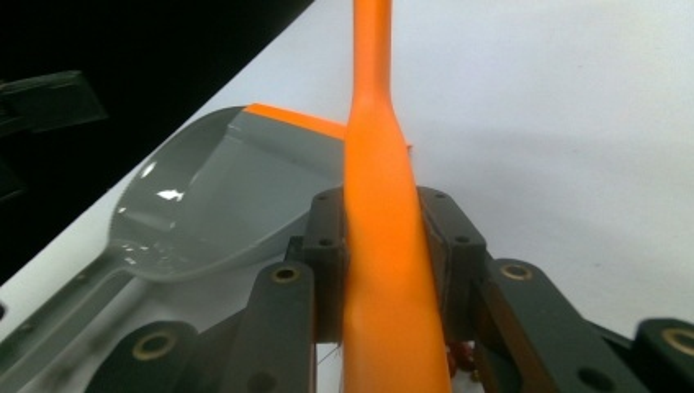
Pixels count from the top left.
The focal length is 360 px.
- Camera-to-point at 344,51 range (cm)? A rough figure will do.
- 31 cm.
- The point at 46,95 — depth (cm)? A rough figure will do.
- 17 cm.
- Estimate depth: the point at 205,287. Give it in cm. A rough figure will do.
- 20 cm.
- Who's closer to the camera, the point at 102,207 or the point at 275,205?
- The point at 275,205.
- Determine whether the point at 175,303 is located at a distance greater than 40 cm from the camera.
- No.
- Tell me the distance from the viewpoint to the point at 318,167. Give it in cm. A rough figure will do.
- 22 cm.
